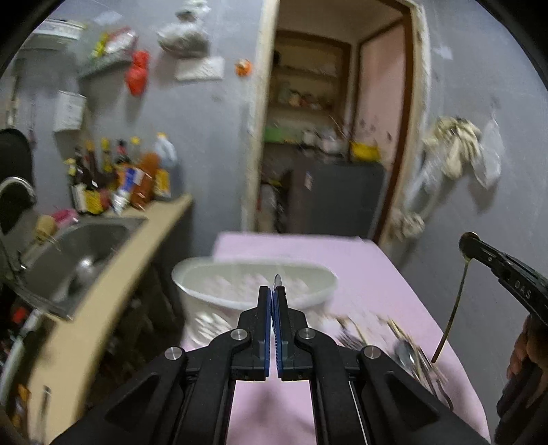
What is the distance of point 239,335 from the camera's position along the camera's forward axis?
7.7 cm

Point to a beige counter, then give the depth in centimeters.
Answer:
[113,280], 34.3 centimeters

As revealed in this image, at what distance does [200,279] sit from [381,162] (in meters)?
1.449

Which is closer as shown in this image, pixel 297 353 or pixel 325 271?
pixel 297 353

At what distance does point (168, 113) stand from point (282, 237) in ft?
2.032

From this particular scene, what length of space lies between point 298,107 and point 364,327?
2.019 meters

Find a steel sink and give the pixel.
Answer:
[79,253]

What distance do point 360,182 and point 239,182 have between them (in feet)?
2.662

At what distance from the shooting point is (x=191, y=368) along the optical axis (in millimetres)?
63

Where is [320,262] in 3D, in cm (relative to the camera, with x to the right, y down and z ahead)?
(11.6, 5.7, 48.4)

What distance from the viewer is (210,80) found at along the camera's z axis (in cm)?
57.5

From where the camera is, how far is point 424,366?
0.233 m

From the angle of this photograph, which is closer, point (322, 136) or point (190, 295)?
point (190, 295)

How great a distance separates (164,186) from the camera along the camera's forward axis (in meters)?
0.663

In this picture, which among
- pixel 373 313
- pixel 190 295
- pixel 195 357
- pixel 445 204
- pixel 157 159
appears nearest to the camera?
pixel 195 357

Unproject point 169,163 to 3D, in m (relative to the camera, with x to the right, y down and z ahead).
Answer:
(-0.353, -0.259, 0.639)

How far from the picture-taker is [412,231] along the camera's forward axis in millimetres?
775

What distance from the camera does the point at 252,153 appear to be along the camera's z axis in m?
0.742

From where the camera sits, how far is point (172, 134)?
66.2 cm
